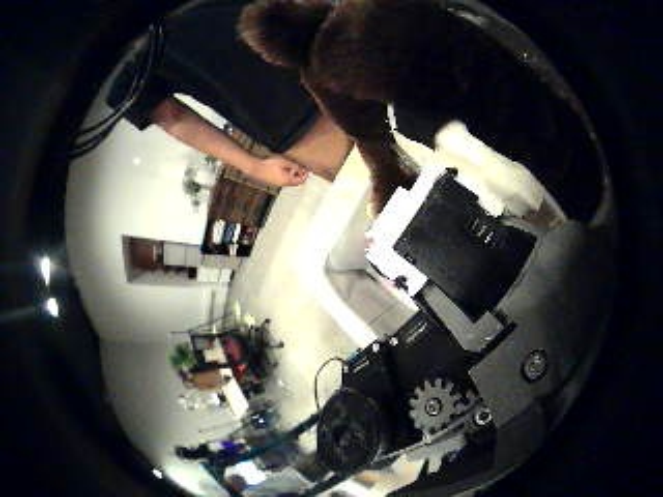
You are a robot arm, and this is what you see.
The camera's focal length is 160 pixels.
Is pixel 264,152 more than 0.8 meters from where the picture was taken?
Yes.

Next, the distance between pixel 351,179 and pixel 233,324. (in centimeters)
Approximately 373.0 centimeters.

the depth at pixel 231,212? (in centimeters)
I'd estimate 186.5 centimeters.

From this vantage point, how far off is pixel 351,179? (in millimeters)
429 millimeters, roughly.

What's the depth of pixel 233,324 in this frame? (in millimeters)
It's about 2806 millimeters away.

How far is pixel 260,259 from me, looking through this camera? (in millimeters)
Roughly 2288 millimeters.

